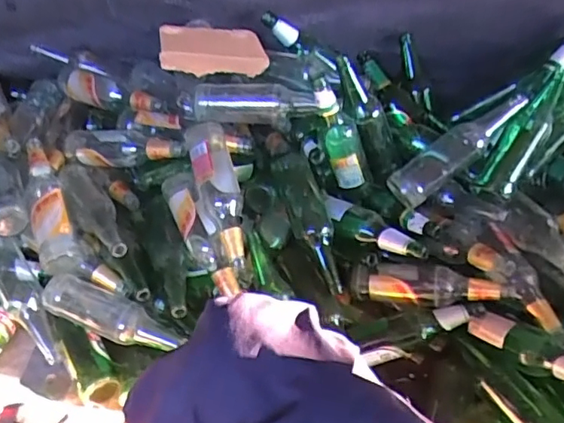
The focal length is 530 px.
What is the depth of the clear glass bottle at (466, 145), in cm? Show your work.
Endpoints: (397, 198), (524, 96)
Actual span ≈ 28.3 cm
Span in pixels = sqrt((524 - 397)^2 + (198 - 96)^2) = 163 px
Distance = focal length * actual span / span in pixels = 530 * 28.3 / 163 = 92.0 cm
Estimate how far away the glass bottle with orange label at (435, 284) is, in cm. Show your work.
Endpoints: (350, 279), (519, 294)
Actual span ≈ 28.5 cm
Span in pixels = sqrt((519 - 350)^2 + (294 - 279)^2) = 170 px
Distance = focal length * actual span / span in pixels = 530 * 28.5 / 170 = 88.9 cm
